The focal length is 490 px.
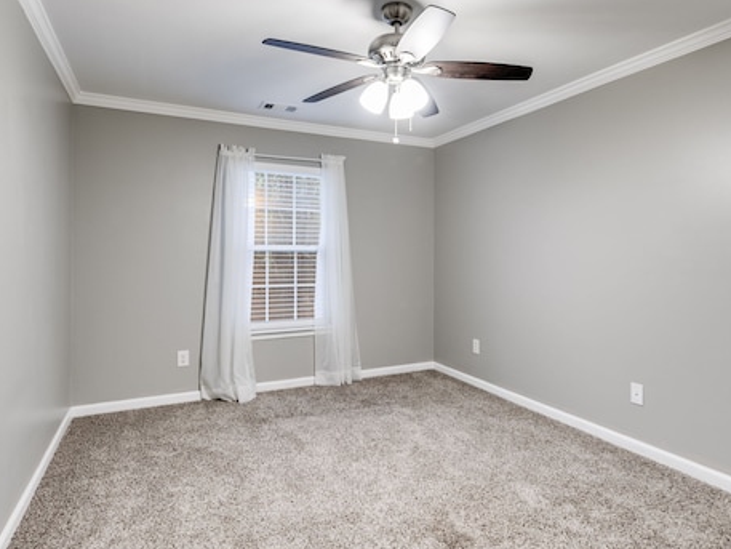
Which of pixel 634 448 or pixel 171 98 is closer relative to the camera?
pixel 634 448

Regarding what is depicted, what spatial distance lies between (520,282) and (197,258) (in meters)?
2.60

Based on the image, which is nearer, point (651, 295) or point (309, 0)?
point (309, 0)

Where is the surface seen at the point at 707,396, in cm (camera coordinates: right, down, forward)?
(181, 64, 256)

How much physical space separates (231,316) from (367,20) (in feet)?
8.36

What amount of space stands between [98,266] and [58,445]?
1.28 metres

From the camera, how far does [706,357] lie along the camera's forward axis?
2562 mm

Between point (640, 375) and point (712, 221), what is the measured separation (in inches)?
38.9

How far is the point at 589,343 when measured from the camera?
10.6 feet

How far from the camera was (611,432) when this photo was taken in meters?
3.09

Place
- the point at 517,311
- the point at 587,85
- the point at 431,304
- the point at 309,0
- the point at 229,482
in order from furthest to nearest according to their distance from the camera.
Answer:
the point at 431,304
the point at 517,311
the point at 587,85
the point at 229,482
the point at 309,0

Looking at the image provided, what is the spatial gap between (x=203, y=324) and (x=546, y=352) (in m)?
2.69

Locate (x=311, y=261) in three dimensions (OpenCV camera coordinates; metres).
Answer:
(-0.49, -0.12, 4.53)

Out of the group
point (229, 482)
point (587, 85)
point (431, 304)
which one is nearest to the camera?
point (229, 482)

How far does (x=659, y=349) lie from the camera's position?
2.80 metres

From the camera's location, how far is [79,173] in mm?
3692

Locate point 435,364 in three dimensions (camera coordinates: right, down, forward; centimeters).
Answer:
(71, 90, 498)

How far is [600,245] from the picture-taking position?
315 cm

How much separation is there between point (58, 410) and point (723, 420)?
384cm

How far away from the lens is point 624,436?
3018 mm

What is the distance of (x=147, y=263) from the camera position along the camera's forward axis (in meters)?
3.92

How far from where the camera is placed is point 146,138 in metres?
3.87
